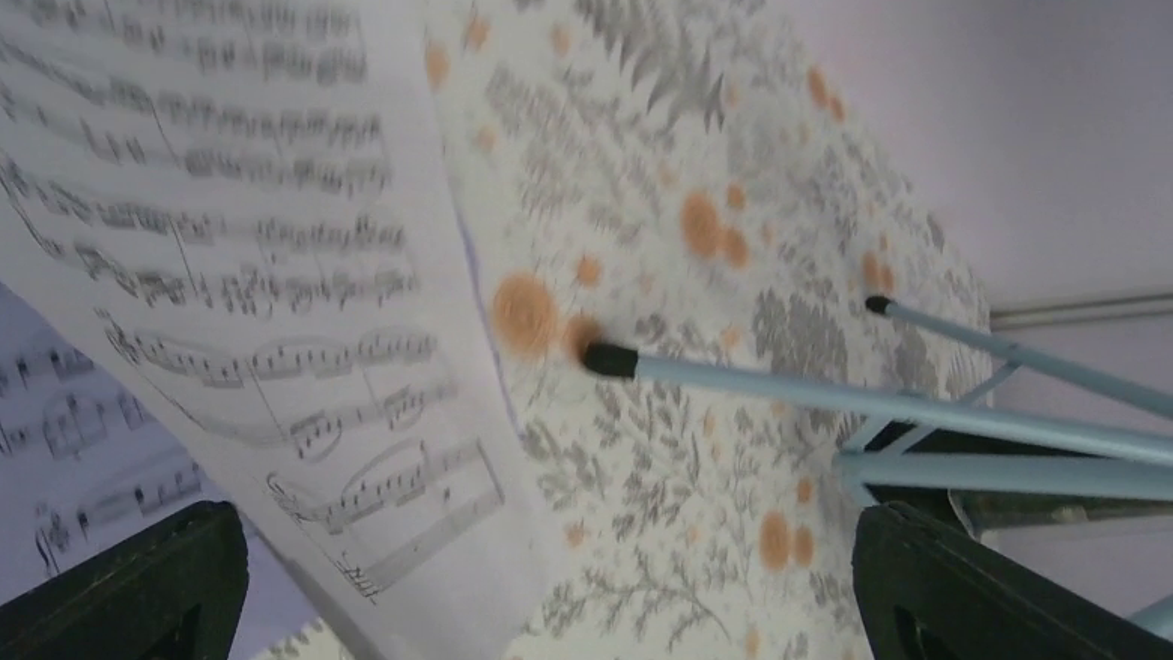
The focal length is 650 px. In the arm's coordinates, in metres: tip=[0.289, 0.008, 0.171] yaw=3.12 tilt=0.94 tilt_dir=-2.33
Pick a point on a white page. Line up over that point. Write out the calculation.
White page: pixel (232, 250)
Where the gripper would land: (213, 482)
Gap right in the image ≈ -0.001 m
Gap up in the image ≈ 0.081 m
Image right, in the arm's axes = (cos(yaw), sin(yaw)) = (cos(3.12), sin(3.12)) = (-1.000, 0.022)
Image up, in the arm's axes = (-sin(yaw), cos(yaw)) = (-0.022, -1.000)
Move = gap right × image right + gap up × image up = -0.001 × (-1.000, 0.022) + 0.081 × (-0.022, -1.000) = (-0.001, -0.081) m
New position = tip + move = (0.289, 0.008) + (-0.001, -0.081) = (0.288, -0.073) m
Distance to move = √((-0.001)² + (-0.081)²) = 0.081 m
Already lined up (within 0.02 m)? 0.081 ≥ 0.02, so no
